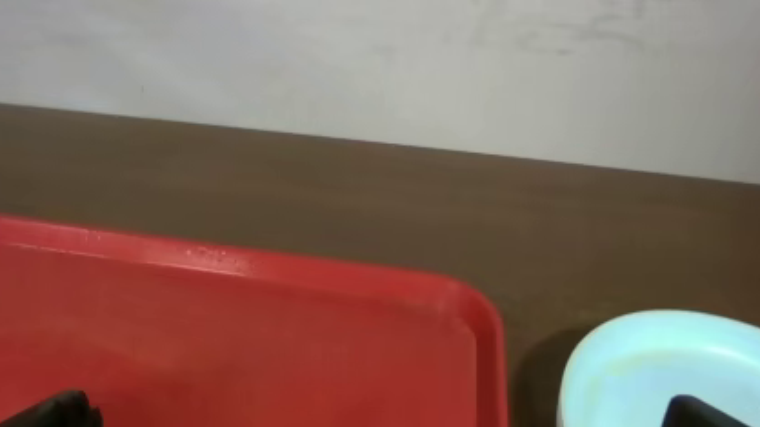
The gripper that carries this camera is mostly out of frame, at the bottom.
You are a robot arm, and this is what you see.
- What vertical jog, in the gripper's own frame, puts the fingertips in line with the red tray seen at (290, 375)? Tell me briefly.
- The gripper should go 152 mm down.
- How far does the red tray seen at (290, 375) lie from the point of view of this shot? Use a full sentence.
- In camera coordinates, the red tray has a depth of 330 mm.
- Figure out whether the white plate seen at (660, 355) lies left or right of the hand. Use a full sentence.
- Compared with the jaws, the white plate is off to the right.
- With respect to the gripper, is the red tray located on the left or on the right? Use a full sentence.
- With respect to the fingers, the red tray is located on the left.
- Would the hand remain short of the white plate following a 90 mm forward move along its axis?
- yes
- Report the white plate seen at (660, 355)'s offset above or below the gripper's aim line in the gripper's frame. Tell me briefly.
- Shift 144 mm down.
